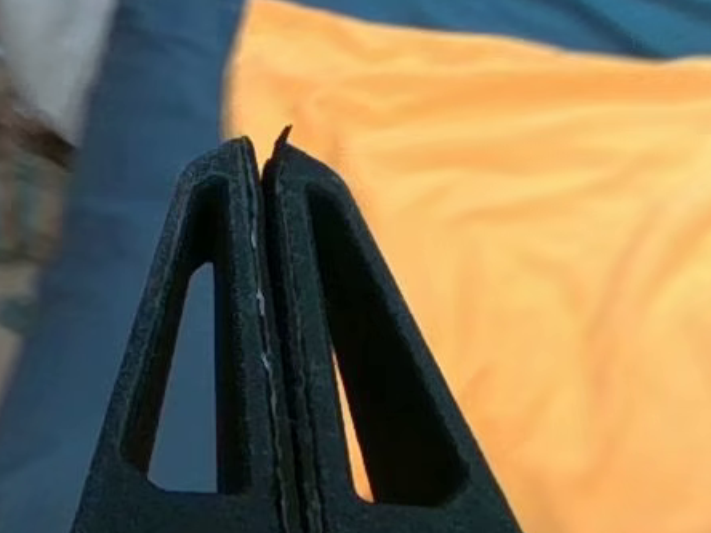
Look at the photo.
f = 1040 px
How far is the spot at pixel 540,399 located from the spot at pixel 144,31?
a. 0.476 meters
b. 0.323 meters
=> b
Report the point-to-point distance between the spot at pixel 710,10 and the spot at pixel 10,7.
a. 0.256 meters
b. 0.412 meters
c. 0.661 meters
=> c
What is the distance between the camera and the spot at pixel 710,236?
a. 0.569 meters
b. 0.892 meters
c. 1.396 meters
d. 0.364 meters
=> a
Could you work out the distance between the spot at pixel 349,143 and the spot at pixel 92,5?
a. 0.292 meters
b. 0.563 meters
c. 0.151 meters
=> b
